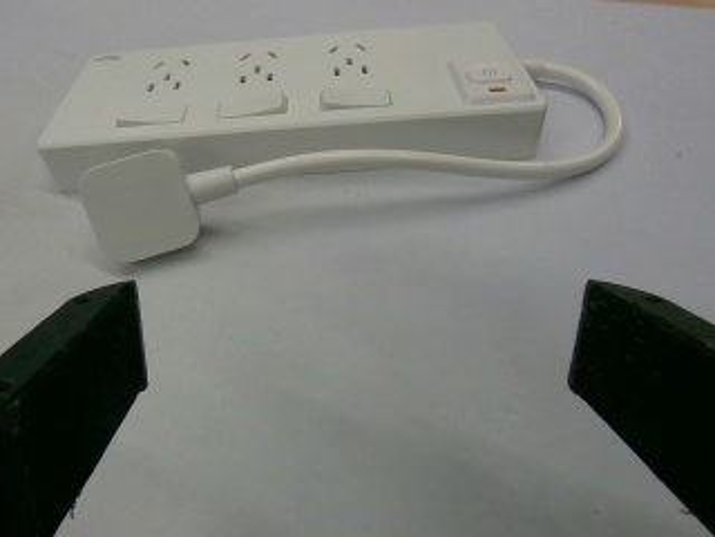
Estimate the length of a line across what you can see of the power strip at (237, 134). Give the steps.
True span ≈ 25.1 cm
Endpoints: (50, 171), (572, 69)
Apparent span = √((572 − 50)² + (171 − 69)²) = 532 px
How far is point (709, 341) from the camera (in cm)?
6.9
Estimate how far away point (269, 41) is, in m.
0.251
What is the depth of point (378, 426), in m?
0.133
